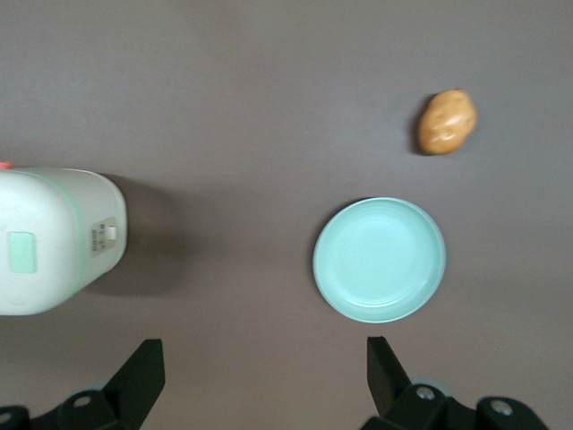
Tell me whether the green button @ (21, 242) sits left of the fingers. Yes
